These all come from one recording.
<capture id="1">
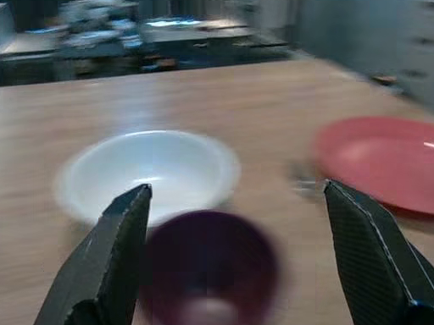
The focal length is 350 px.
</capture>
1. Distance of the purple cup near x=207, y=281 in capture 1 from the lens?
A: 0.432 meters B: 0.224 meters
B
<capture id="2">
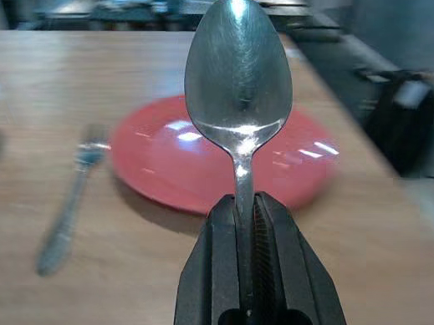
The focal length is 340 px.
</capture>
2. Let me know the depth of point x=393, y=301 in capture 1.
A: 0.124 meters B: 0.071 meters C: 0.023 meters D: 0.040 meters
B
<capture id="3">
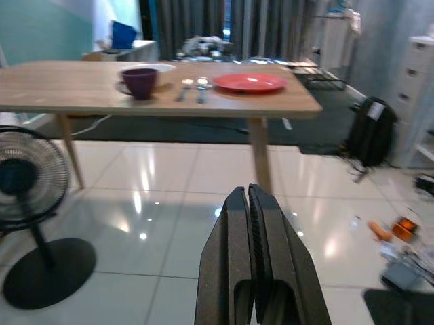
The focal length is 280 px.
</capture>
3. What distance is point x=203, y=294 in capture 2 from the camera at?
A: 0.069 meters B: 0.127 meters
A
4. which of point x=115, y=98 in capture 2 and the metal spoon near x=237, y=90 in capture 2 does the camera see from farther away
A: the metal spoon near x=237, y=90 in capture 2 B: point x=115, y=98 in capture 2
B
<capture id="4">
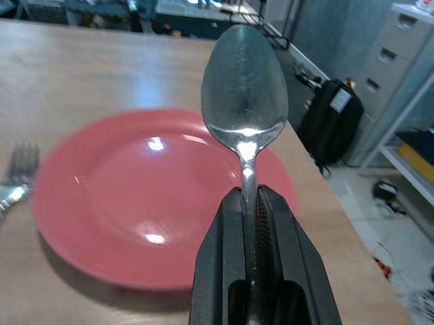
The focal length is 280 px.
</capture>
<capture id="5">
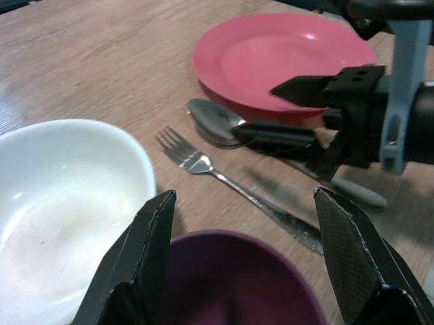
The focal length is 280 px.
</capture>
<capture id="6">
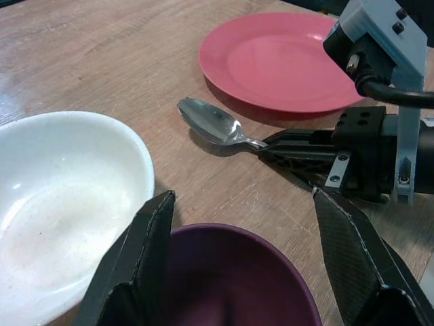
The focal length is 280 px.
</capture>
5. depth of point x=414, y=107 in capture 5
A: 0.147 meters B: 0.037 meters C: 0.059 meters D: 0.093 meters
A
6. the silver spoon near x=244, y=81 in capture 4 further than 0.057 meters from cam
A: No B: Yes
B
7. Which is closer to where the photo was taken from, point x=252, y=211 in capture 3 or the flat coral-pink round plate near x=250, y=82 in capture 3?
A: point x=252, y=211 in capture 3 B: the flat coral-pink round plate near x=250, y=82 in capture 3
A
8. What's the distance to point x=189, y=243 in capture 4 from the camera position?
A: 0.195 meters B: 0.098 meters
A
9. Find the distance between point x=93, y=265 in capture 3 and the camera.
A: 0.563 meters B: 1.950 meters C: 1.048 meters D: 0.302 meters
C
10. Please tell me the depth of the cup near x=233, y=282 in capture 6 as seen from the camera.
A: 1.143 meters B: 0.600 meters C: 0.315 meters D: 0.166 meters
D
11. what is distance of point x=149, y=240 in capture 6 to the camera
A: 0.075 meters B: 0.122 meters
A
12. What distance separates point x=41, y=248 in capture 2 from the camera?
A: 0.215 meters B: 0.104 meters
A
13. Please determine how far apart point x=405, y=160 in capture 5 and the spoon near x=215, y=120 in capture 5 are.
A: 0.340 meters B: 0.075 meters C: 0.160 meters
C
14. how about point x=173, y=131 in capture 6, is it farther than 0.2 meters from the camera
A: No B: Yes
B
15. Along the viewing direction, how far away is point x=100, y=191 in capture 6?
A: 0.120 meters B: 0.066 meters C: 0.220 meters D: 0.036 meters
C
